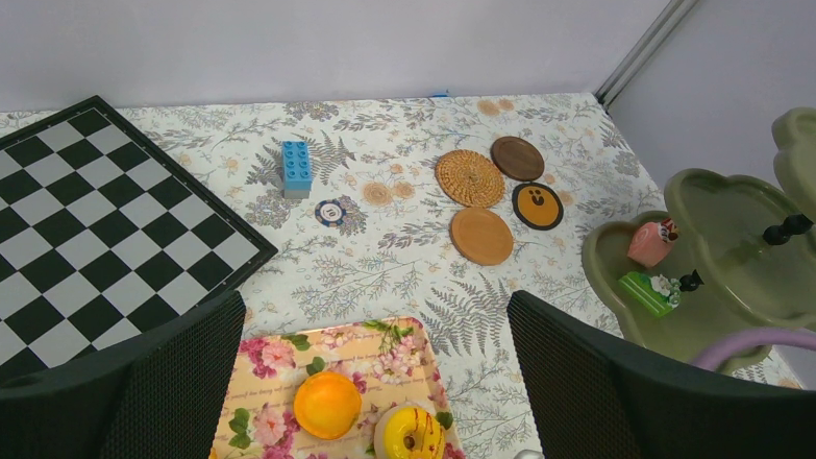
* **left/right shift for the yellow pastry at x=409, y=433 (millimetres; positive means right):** +25
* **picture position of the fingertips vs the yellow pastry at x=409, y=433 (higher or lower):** higher
